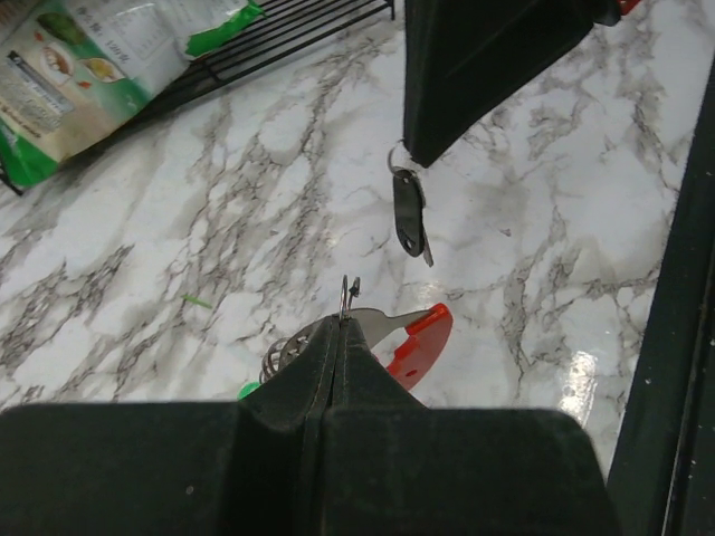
- Nearer to camera: the spot at pixel column 521, row 285, or the spot at pixel column 314, row 95?
= spot at pixel column 521, row 285
- Tell me whether the spot at pixel column 666, row 432 is closer to the camera than the spot at pixel column 164, row 91.
= Yes
- Depth reading at the spot at pixel column 558, row 306 in millimeters?
= 303
